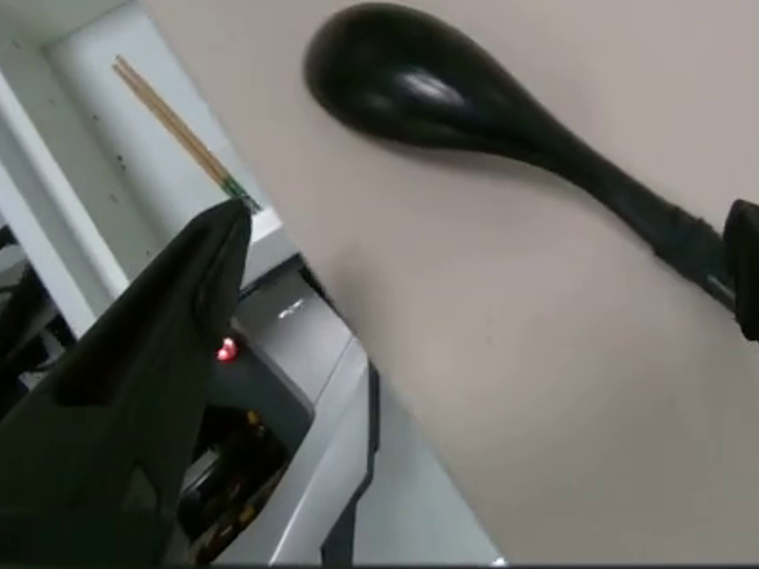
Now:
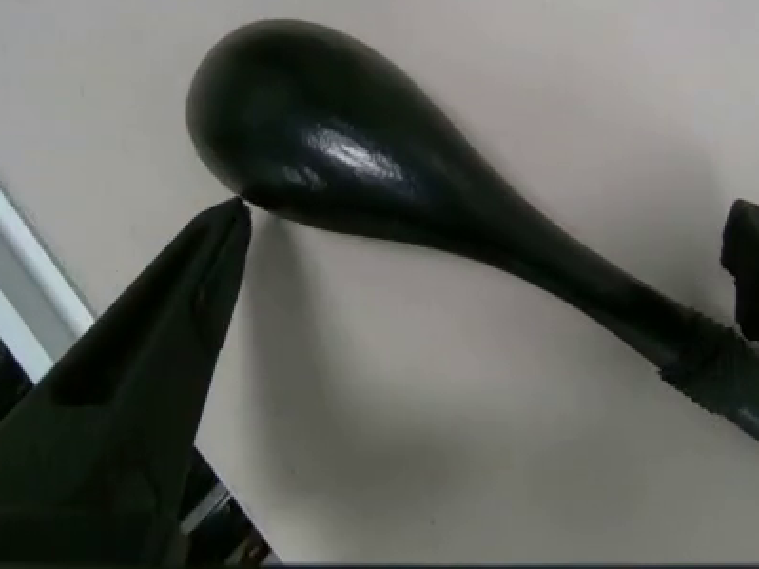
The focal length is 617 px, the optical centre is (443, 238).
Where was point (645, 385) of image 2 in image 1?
[636, 256]
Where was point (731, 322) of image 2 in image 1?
[699, 217]
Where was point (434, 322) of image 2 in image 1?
[489, 199]
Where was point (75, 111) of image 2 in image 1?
[237, 26]
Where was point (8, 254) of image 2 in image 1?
[48, 201]
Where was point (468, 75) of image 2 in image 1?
[524, 29]
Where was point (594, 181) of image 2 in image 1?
[608, 111]
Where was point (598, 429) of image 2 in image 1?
[601, 284]
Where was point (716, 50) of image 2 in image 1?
[697, 30]
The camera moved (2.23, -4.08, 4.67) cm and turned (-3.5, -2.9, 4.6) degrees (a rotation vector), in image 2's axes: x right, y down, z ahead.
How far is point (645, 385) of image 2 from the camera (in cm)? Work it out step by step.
In image 1: (636, 256)
Lens distortion: small
Without the rotation = (636, 256) rotated by (3.5, 2.9, -4.6) degrees = (670, 201)
Disparity in y = 201 − 385 = -184 px
Pixels from centre = 201 − 238 = -37 px
Depth = (focal length × move down − pixels from centre × move ahead) ÷ disparity = (617 × (-4.08) − (-37) × 4.67) ÷ (-184) = (-2517.36 − (-172.79)) ÷ (-184) = -2344.57 ÷ (-184) = 12.7 cm
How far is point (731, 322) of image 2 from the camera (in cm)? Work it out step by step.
In image 1: (699, 217)
Lens distortion: small
Without the rotation = (699, 217) rotated by (3.5, 2.9, -4.6) degrees = (734, 156)
Disparity in y = 156 − 322 = -166 px
Pixels from centre = 156 − 238 = -82 px
Depth = (focal length × move down − pixels from centre × move ahead) ÷ disparity = (617 × (-4.08) − (-82) × 4.67) ÷ (-166) = (-2517.36 − (-382.94)) ÷ (-166) = -2134.42 ÷ (-166) = 12.9 cm
